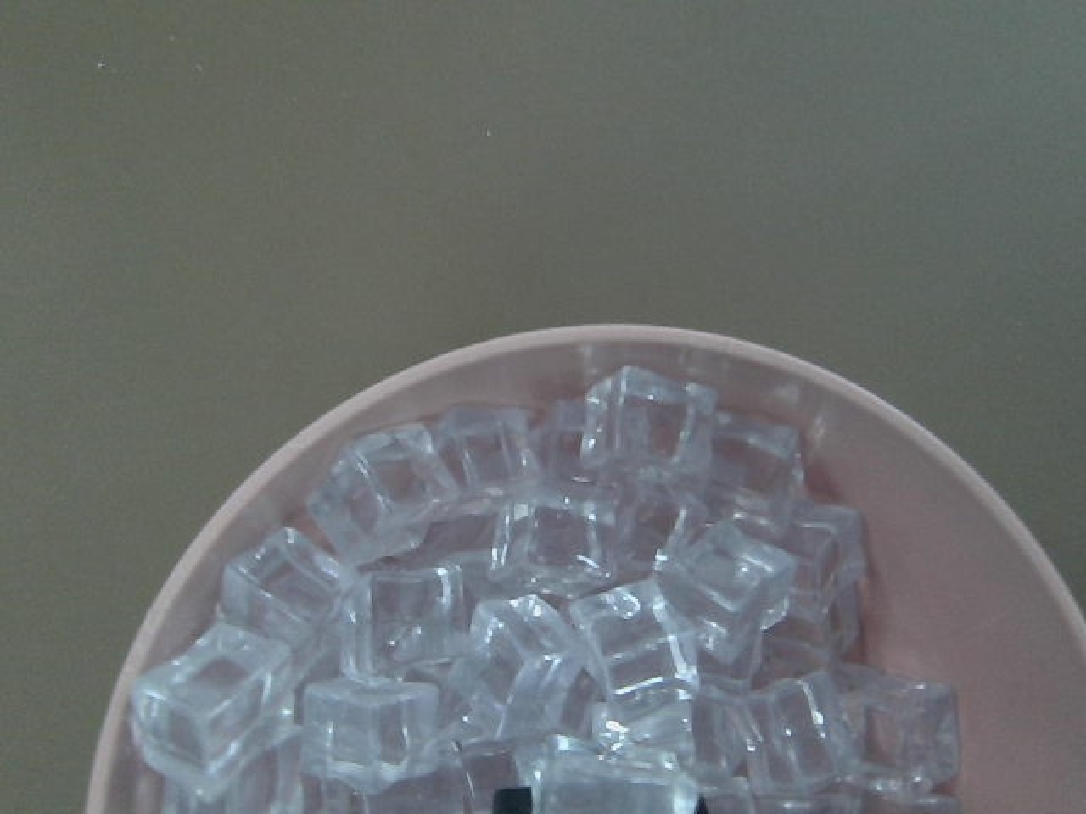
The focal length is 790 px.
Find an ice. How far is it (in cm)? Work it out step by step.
Location: (209, 708)
Opposite edges: (173, 660), (261, 748)
Apparent size = √((261 − 173)² + (748 − 660)²) = 124 px
Actual size ≈ 2.6 cm
Distance from the camera = focal length × actual size / apparent size = 790 × 2.6 / 124 = 16.6 cm
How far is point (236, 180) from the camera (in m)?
0.261
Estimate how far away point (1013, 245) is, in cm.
26.4
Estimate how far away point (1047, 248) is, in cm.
26.4
